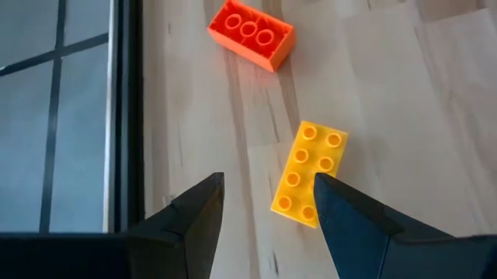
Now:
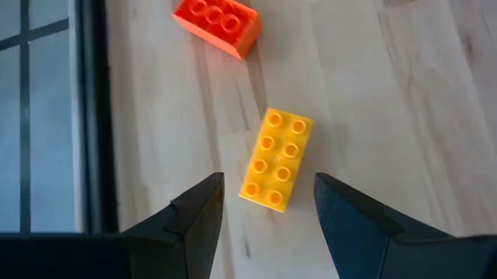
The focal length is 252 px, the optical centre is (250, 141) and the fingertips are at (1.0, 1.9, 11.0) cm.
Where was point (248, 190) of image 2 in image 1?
[280, 203]
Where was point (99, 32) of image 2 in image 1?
[135, 45]
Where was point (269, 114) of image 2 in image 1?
[304, 127]
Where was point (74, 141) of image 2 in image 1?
[106, 151]
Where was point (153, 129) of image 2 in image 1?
[183, 140]
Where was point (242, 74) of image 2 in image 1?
[274, 86]
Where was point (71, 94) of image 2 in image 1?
[107, 106]
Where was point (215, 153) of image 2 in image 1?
[244, 165]
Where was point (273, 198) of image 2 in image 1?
[306, 212]
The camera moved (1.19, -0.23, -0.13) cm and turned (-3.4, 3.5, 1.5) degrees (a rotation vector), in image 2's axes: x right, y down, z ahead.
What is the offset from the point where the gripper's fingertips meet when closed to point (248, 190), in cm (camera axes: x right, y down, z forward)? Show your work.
Match in image 1: (280, 203)
Lens distortion: small
With the camera's turn undone = (280, 203) rotated by (3.4, -3.5, -1.5) degrees = (266, 186)
Shift in x = 266 - 248 = 18 px
Pixels from centre = 266 - 250 = 16 px
Depth = (focal length × move right - pixels from centre × move ahead) / shift = (252 × 1.19 - 16 × (-0.13)) / 18 = (299.88 - (-2.08)) / 18 = 301.96 / 18 = 16.8 cm
Right of the camera = (x - centre x) × depth / focal length = (248 - 250) × 16.8 / 252 = -0.1 cm
Down from the camera = (y - centre y) × depth / focal length = (190 - 141) × 16.8 / 252 = 3.3 cm
From the fingertips = (right, down, depth) - fingertips = (-0.1, 3.3, 16.8) - (1.0, 1.9, 11.0) = (-1.1, 1.4, 5.8) cm
Between the fingers? no
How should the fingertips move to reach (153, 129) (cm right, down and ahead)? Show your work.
Match in image 1: (183, 140)
Lens distortion: small
With the camera's turn undone = (183, 140) rotated by (3.4, -3.5, -1.5) degrees = (166, 127)
Shift in x = 166 - 153 = 13 px
Pixels from centre = 166 - 250 = -84 px
Depth = (focal length × move right - pixels from centre × move ahead) / shift = (252 × 1.19 - (-84) × (-0.13)) / 13 = (299.88 - 10.92) / 13 = 288.96 / 13 = 22.2 cm
Right of the camera = (x - centre x) × depth / focal length = (153 - 250) × 22.2 / 252 = -8.5 cm
Down from the camera = (y - centre y) × depth / focal length = (129 - 141) × 22.2 / 252 = -1.1 cm
From the fingertips = (right, down, depth) - fingertips = (-8.5, -1.1, 22.2) - (1.0, 1.9, 11.0) = (-9.5, -3.0, 11.2) cm
Between the fingers? no
